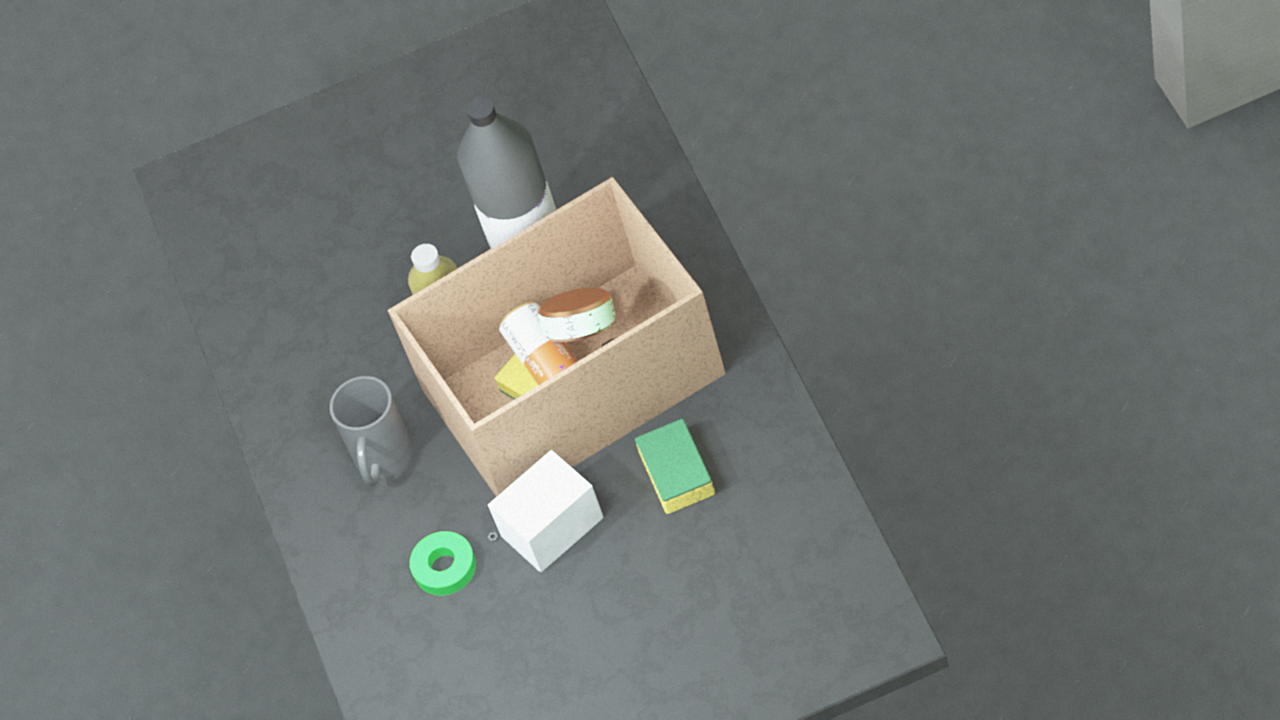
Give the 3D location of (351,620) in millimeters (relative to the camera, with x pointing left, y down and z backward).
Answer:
(325, 294, -3586)

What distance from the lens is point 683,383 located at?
364.6cm

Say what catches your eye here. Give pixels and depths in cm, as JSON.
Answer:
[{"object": "box", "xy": [546, 511], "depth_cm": 353.3}, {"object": "mug", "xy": [371, 428], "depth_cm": 359.8}]

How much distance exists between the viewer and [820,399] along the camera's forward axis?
4.44 metres

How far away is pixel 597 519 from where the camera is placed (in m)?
3.59

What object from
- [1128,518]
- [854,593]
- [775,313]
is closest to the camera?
[854,593]

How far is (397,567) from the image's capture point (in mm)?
3613

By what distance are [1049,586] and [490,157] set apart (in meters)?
1.09

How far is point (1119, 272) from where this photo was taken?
4467 millimetres

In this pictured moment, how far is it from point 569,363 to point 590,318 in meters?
0.07

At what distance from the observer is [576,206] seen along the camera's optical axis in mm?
3640

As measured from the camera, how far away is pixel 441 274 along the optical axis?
3.68 meters

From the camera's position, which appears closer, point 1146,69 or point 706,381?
point 706,381

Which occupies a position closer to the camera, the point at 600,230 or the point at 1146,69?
the point at 600,230

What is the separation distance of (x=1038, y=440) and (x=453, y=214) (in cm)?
94.7

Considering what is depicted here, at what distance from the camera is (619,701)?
3.47 metres

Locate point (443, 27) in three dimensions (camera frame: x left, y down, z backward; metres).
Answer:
(0.305, -0.515, -4.930)

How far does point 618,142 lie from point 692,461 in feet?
1.63
